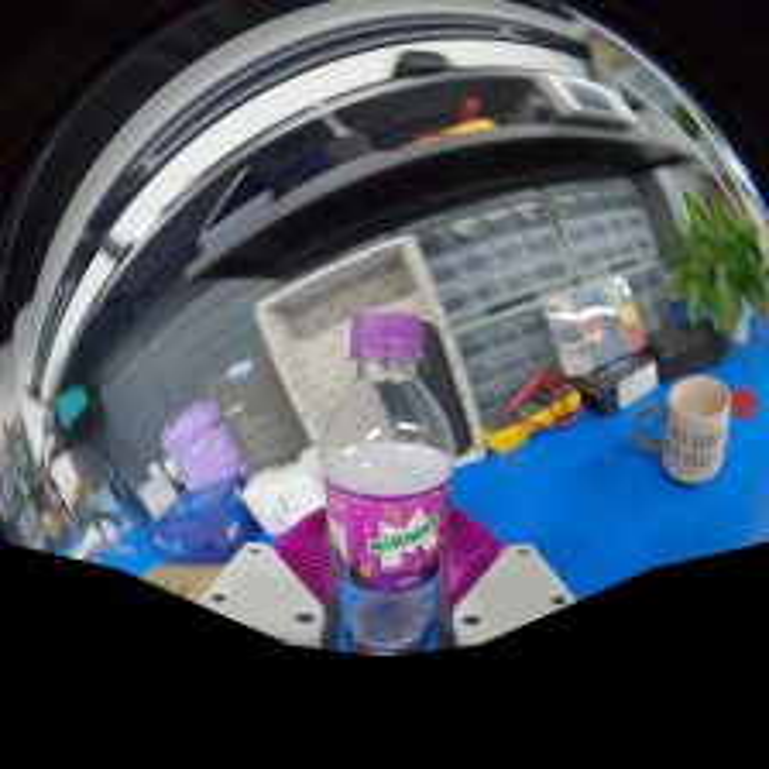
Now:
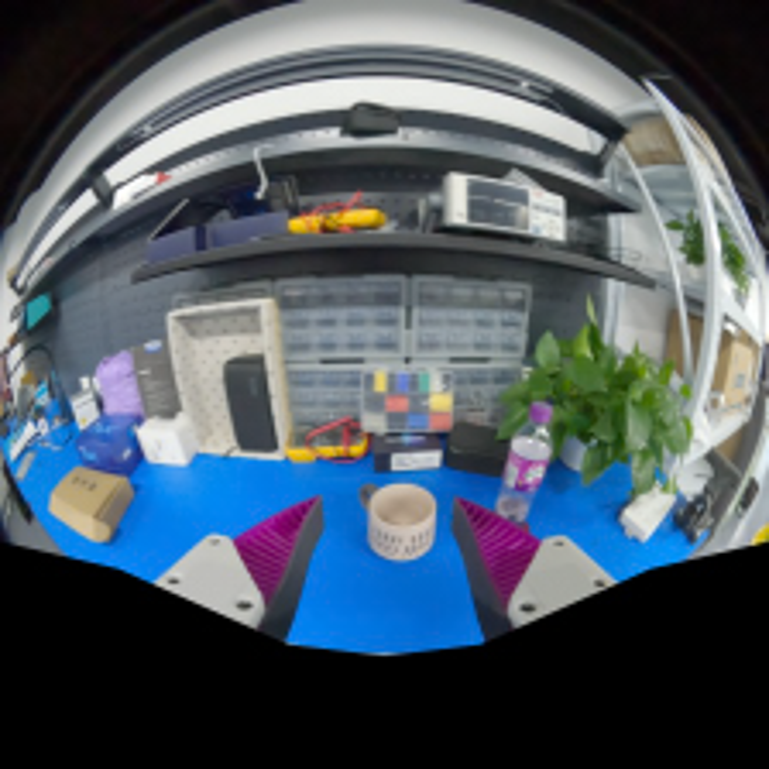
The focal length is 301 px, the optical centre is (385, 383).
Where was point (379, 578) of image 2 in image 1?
[707, 506]
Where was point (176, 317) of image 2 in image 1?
[272, 307]
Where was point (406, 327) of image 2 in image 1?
[562, 244]
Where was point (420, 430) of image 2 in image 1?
[622, 354]
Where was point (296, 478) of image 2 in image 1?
[519, 467]
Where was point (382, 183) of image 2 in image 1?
hidden
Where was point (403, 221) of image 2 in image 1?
hidden
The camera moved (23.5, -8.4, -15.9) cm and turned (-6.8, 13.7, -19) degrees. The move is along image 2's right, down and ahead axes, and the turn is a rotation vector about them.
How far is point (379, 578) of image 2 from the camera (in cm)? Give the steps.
Match in image 1: (707, 506)
Lens distortion: too large to triangulate
Depth: about 36.4 cm
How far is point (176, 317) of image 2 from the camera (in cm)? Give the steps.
Match in image 1: (272, 307)
Lens distortion: too large to triangulate
Depth: about 52.3 cm
